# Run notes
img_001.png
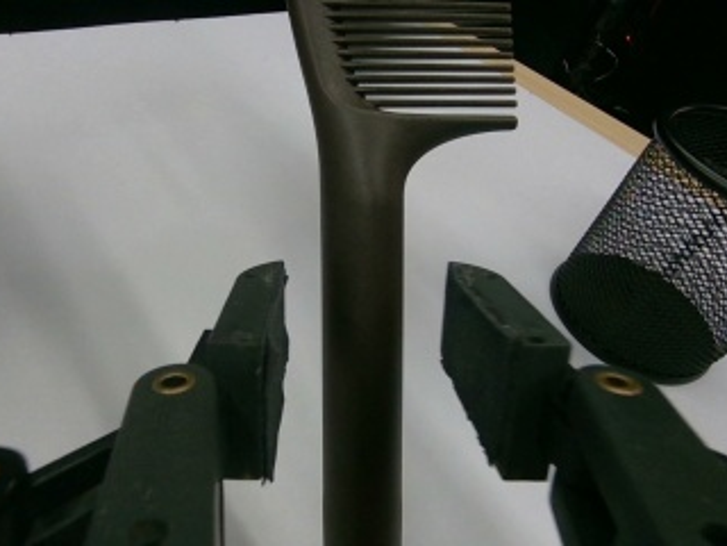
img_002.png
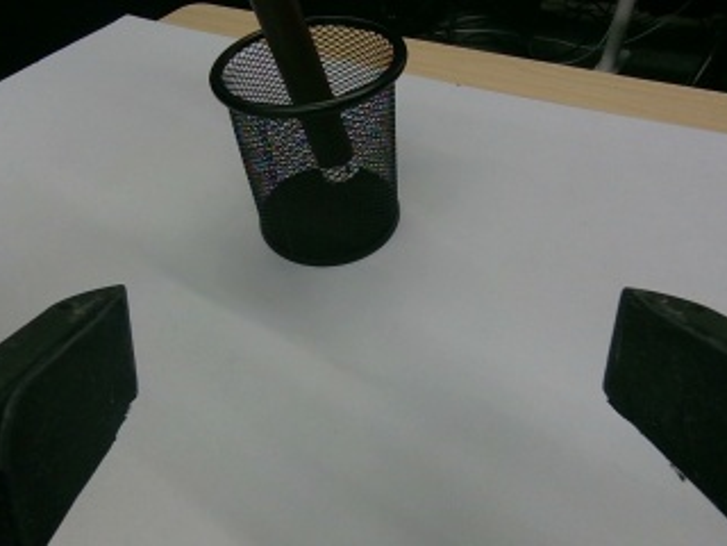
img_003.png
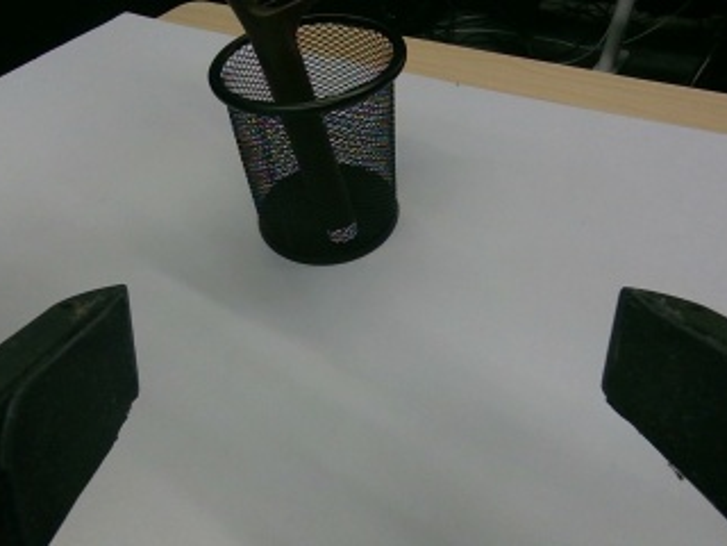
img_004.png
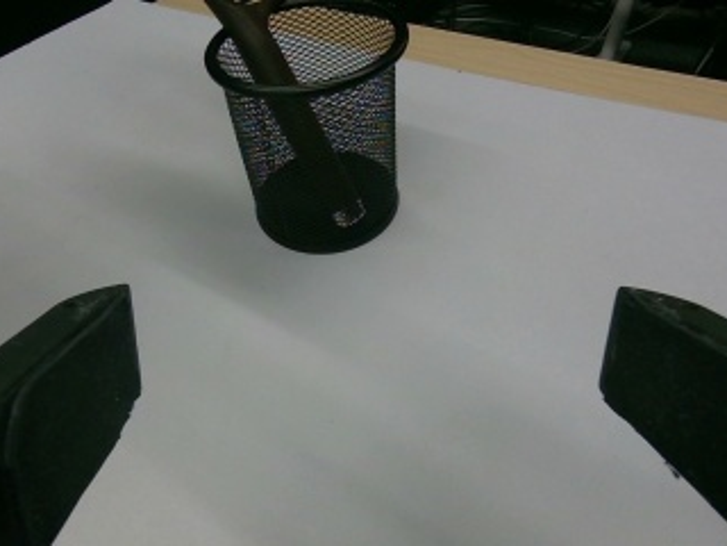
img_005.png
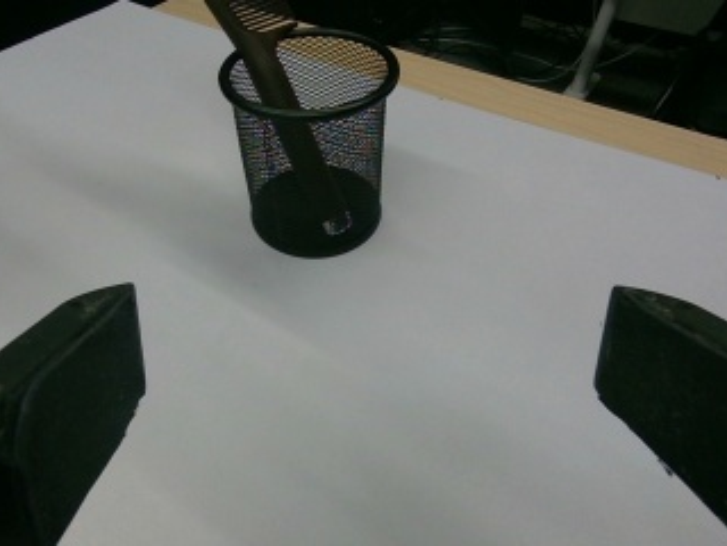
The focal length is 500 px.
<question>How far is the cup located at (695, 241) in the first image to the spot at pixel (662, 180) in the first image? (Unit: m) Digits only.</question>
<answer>0.027</answer>
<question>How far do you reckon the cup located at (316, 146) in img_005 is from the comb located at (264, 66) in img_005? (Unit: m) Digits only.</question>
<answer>0.053</answer>
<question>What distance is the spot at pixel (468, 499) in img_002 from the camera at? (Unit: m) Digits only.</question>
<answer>0.187</answer>
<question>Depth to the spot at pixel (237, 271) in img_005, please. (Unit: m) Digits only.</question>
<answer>0.282</answer>
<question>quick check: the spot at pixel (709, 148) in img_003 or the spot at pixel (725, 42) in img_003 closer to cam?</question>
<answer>spot at pixel (709, 148) in img_003</answer>
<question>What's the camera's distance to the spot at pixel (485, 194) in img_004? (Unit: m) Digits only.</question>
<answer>0.286</answer>
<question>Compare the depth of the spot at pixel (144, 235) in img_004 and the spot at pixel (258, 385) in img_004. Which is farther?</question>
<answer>spot at pixel (144, 235) in img_004</answer>
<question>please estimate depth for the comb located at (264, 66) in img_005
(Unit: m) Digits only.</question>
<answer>0.245</answer>
